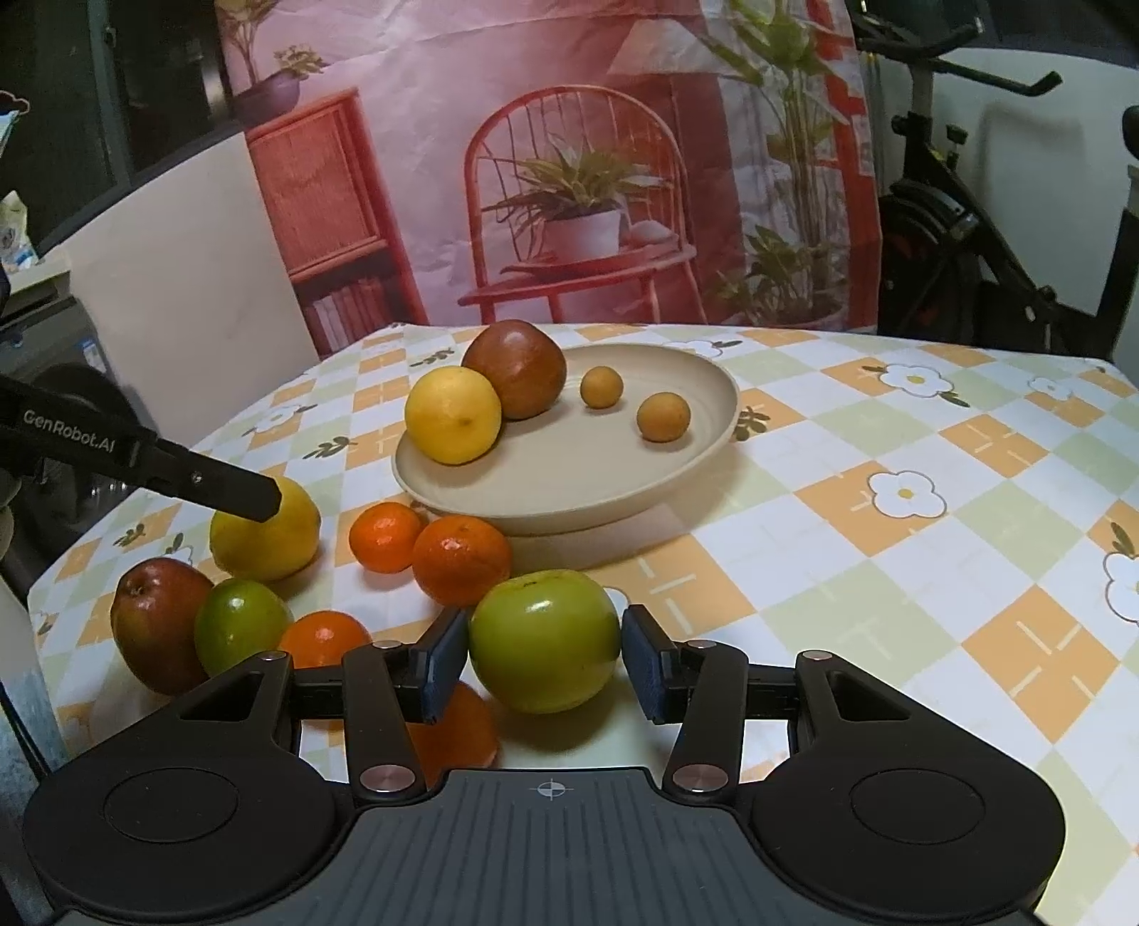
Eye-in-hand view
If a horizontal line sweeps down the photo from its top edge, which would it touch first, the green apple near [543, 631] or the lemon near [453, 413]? the lemon
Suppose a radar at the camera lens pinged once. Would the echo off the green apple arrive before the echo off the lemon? yes
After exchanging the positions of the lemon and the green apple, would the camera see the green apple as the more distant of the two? yes
